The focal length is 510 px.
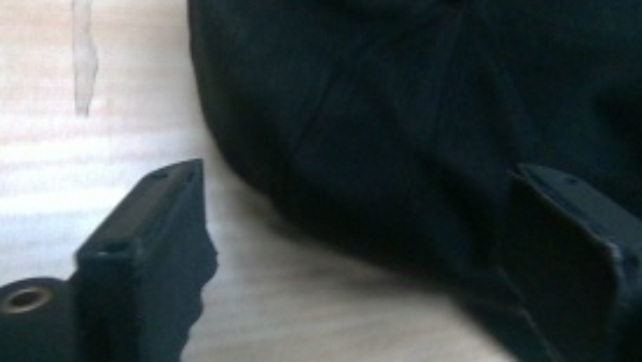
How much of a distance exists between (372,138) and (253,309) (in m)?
0.075

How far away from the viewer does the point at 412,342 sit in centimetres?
18.4

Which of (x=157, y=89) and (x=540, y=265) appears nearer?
(x=540, y=265)

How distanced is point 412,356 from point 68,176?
0.138 metres

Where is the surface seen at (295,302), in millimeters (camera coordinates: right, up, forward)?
(-9, -43, 180)

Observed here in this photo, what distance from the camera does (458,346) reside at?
187mm

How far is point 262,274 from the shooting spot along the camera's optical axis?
18.2 centimetres

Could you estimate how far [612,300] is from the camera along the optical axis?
0.226ft

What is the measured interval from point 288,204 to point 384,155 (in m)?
0.039

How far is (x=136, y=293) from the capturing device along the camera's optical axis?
7.0 cm

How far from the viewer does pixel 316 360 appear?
174mm

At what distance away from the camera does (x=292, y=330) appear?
0.176 m

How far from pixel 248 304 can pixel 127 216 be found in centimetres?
10.3

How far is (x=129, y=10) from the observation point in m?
0.213

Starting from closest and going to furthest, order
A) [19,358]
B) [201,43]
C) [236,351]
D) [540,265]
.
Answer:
[19,358] < [540,265] < [236,351] < [201,43]

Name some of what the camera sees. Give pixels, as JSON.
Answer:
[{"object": "black flat cap", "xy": [517, 78]}]

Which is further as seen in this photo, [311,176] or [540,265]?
[311,176]

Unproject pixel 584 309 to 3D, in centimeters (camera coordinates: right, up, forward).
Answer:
(3.9, -1.9, 7.5)
